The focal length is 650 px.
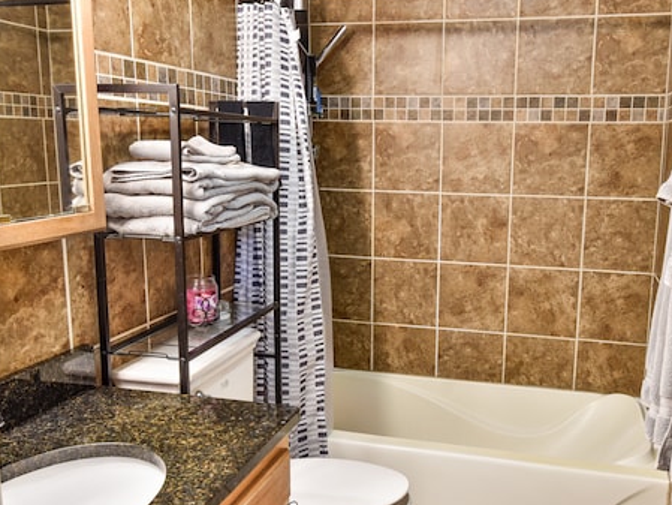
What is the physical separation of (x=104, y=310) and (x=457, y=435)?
5.61 feet

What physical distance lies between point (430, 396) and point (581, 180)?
44.5 inches

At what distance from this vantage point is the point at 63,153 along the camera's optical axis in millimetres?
1474

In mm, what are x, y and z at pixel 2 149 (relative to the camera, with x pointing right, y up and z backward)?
(-641, 199, -1327)

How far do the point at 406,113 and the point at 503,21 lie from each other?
53 cm

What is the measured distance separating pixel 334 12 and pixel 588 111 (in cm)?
115

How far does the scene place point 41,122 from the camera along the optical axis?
4.66 ft

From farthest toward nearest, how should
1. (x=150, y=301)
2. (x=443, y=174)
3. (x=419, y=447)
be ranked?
(x=443, y=174) → (x=419, y=447) → (x=150, y=301)

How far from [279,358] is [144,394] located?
2.28 ft

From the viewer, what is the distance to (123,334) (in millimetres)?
1791

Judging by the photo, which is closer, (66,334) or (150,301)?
(66,334)

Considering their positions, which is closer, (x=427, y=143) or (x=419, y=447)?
(x=419, y=447)

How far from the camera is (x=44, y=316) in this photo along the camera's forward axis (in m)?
1.50

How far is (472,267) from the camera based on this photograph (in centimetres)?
278

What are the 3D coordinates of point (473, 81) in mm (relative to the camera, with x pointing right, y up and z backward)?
(568, 702, -2659)

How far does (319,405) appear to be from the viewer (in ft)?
7.78

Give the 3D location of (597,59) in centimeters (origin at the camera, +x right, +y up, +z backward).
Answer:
(103, 76, -250)

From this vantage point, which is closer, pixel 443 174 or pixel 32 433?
pixel 32 433

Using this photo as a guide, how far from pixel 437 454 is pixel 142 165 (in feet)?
4.43

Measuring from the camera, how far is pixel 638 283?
101 inches

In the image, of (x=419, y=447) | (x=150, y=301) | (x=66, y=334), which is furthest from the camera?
(x=419, y=447)

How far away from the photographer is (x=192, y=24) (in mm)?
2085

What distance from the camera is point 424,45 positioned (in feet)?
8.89
